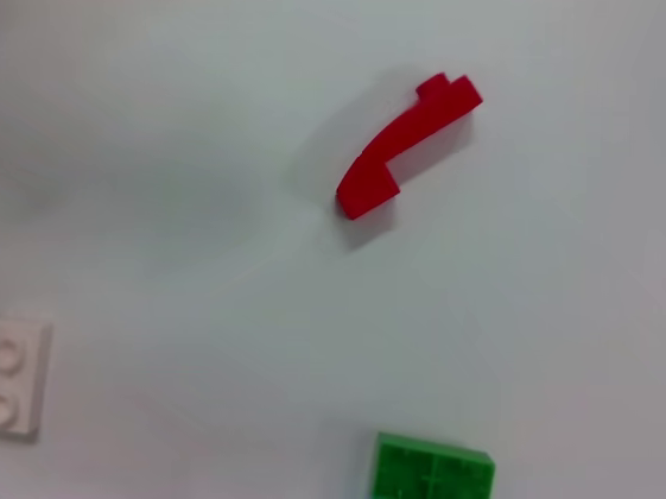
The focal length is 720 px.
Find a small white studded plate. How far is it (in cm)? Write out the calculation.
Pixel: (14, 377)
Opposite edges: (8, 439), (22, 318)
Size in the image = √((22 − 8)² + (439 − 318)²) = 122 px
Actual size ≈ 3.8 cm
Depth = focal length × actual size ÷ size in the image = 720 × 3.8 ÷ 122 = 22.4 cm
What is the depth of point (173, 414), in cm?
21.2
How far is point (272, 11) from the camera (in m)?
0.21
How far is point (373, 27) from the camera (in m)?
0.21
